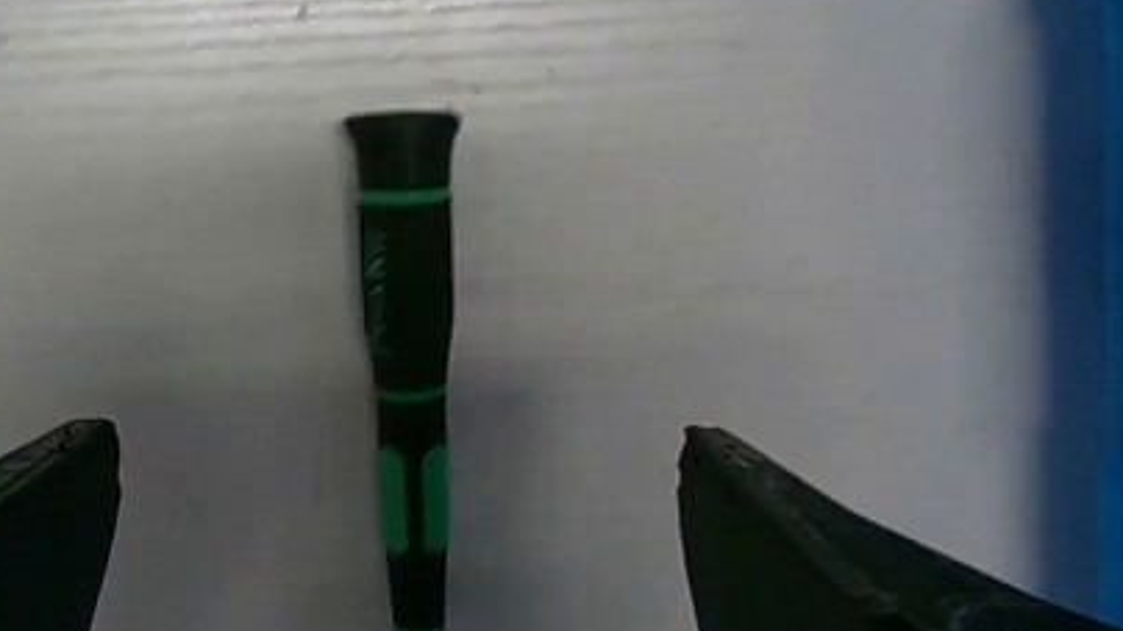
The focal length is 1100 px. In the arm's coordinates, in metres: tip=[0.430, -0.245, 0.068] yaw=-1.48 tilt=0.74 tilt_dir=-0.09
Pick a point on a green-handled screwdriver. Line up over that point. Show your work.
Green-handled screwdriver: at (401, 148)
Spot straight below the gripper: (365, 384)
Error right in the image ~ 0.006 m
Error up in the image ~ 0.041 m
Image right, in the arm's axes = (cos(yaw), sin(yaw)) = (cos(-1.48), sin(-1.48)) = (0.091, -0.996)
Image up, in the arm's axes = (-sin(yaw), cos(yaw)) = (0.996, 0.091)
Move = error right * image right + error up * image up = 0.006 * (0.091, -0.996) + 0.041 * (0.996, 0.091) = (0.041, -0.002) m
New position = tip + move = (0.430, -0.245) + (0.041, -0.002) = (0.471, -0.247) m
Distance to move = sqrt(0.041**2 + (-0.002)**2) = 0.041 m
Lined up already (within 0.02 m)? 0.041 >= 0.02, so no
